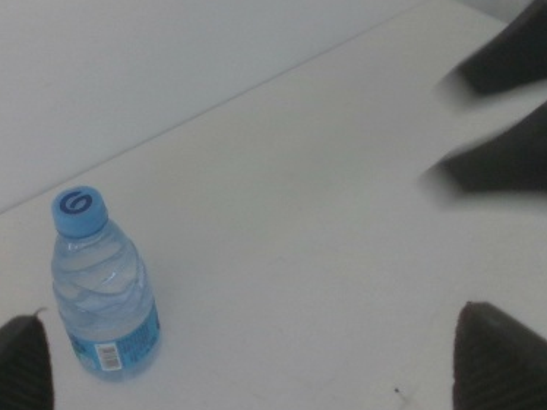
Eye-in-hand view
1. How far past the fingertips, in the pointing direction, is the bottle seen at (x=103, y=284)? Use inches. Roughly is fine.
About 11in, forward only.
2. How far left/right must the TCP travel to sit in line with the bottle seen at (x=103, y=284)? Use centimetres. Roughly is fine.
9cm to the left, more or less.
